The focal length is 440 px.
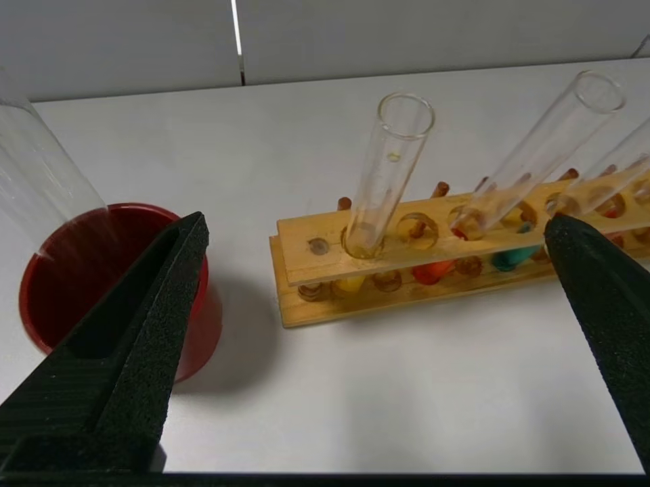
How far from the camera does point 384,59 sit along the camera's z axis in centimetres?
38.5

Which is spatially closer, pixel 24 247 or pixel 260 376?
pixel 260 376

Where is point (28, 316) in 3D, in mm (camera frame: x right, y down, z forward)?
(-130, 32, 195)

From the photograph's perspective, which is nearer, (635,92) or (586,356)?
(586,356)

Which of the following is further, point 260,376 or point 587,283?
point 260,376

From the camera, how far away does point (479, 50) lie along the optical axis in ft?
1.294

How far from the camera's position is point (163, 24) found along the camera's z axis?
322 millimetres

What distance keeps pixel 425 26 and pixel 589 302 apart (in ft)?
1.080

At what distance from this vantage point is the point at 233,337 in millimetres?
289

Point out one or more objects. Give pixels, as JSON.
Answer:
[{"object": "yellow tube", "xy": [389, 169]}, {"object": "empty glass tube", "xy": [3, 138]}]

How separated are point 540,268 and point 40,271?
308 millimetres

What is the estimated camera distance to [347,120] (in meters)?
0.376

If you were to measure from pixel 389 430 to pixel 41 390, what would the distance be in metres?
0.233

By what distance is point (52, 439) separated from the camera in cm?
6.3

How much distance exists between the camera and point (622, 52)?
1.417 ft

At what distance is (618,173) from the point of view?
210mm

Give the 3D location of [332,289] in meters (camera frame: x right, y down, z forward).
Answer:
(0.006, 0.030, 0.292)

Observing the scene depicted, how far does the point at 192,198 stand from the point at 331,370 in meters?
0.164
